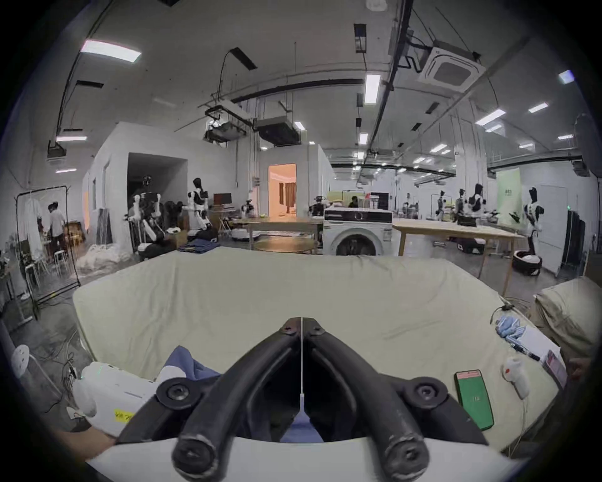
What's the distance to the spot at pixel <449, 241> from the camera position? [meters] Digits only.
Answer: 3.82
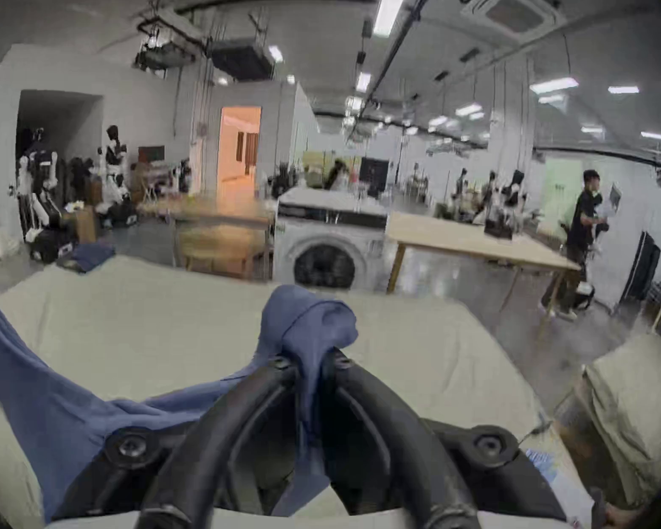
What's the distance to the spot at pixel <462, 351> from the camera position? [meters] Digits only.
Answer: 0.70
